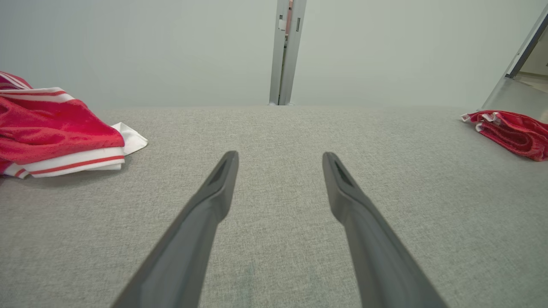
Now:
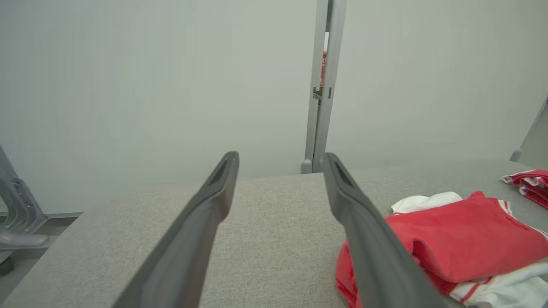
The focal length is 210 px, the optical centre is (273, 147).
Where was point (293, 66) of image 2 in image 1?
out of view
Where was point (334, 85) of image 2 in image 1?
[304, 13]
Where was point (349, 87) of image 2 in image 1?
[320, 17]
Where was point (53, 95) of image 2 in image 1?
out of view
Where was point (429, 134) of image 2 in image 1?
[399, 83]
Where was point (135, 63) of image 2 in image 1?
out of view
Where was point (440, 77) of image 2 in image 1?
[418, 18]
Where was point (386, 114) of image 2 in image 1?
[358, 56]
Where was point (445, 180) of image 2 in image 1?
[405, 115]
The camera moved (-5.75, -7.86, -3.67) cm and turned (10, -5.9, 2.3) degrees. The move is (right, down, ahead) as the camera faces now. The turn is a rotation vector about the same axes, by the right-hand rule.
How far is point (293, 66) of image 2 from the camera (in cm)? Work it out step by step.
In image 1: out of view, so can't triangulate
Depth ≈ 62.6 cm
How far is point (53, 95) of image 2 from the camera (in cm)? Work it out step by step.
In image 1: out of view, so can't triangulate
Depth ≈ 56.2 cm
